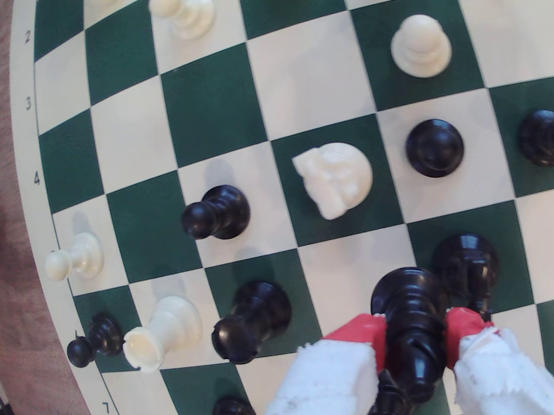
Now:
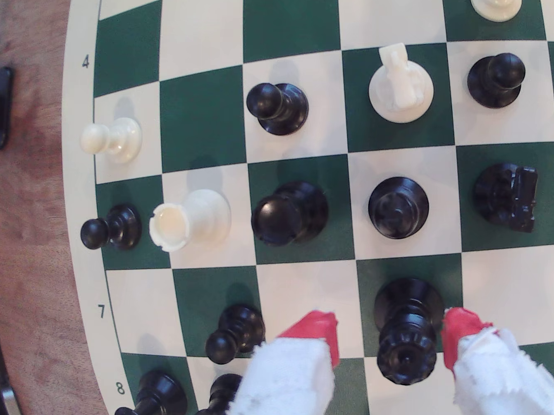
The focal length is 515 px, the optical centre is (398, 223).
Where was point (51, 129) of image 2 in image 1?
[22, 244]
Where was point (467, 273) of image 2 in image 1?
hidden
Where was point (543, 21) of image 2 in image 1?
[478, 66]
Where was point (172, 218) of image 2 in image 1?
[142, 343]
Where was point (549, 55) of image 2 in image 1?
[492, 105]
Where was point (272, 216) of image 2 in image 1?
[229, 340]
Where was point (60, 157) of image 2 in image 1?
[37, 272]
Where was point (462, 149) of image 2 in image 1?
[414, 226]
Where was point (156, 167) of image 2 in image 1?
[122, 278]
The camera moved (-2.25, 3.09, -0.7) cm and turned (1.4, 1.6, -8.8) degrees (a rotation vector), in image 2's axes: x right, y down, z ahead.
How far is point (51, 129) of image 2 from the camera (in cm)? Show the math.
Match in image 1: (22, 244)
Lens distortion: too large to triangulate
Depth by eye ≈ 17.8 cm
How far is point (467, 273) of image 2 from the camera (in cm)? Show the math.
Match in image 1: hidden, so can't triangulate
Depth by eye ≈ 17.9 cm
